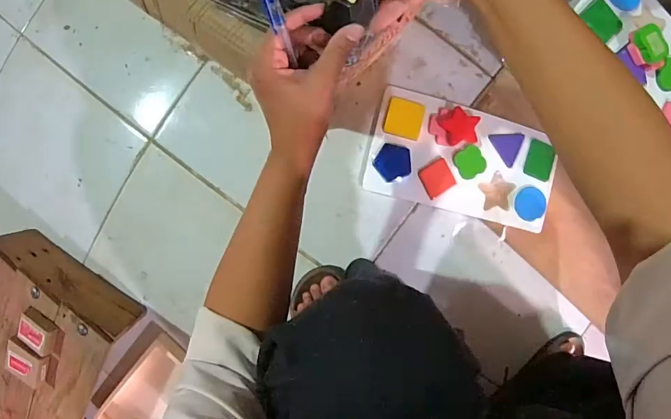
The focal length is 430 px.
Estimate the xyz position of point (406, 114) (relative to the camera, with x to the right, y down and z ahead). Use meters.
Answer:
(0.104, -0.143, 0.625)

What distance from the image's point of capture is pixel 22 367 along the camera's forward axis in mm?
475

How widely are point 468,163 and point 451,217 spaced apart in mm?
88

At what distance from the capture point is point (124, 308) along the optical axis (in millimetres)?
598

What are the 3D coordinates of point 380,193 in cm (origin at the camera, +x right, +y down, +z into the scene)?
(6.7, -2.3, 64.2)

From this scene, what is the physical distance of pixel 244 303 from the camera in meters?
0.353

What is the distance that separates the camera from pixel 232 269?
1.194ft

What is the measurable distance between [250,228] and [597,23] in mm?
451

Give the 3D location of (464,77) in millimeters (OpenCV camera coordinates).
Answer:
(201, -215, 645)

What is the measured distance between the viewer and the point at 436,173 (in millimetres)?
633

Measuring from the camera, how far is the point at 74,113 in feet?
2.087

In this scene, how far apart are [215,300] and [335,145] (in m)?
0.356

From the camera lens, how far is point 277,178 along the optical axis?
13.89 inches

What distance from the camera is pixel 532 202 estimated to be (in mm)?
640

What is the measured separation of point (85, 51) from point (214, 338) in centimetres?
59.7

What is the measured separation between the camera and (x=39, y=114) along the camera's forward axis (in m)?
0.634

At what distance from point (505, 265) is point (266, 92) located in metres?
0.501

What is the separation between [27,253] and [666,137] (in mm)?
798
